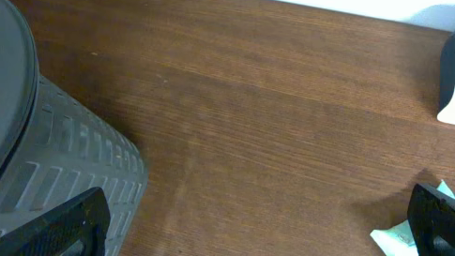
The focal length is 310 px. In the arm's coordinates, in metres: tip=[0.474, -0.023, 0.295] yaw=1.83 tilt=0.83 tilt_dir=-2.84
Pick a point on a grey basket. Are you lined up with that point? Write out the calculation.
Grey basket: at (41, 151)
Spot straight below the gripper: (272, 212)
Gap right in the picture ≈ -0.134 m
Gap up in the picture ≈ 0.030 m
Picture right, in the arm's axes = (cos(yaw), sin(yaw)) = (cos(1.83), sin(1.83)) = (-0.256, 0.967)
Picture up, in the arm's axes = (-sin(yaw), cos(yaw)) = (-0.967, -0.256)
Move = gap right × picture right + gap up × picture up = -0.134 × (-0.256, 0.967) + 0.030 × (-0.967, -0.256) = (0.005, -0.137) m
New position = tip + move = (0.474, -0.023) + (0.005, -0.137) = (0.479, -0.160) m
Distance to move = √(0.005² + (-0.137)²) = 0.137 m
Lined up (within 0.02 m)? 0.137 ≥ 0.02, so no
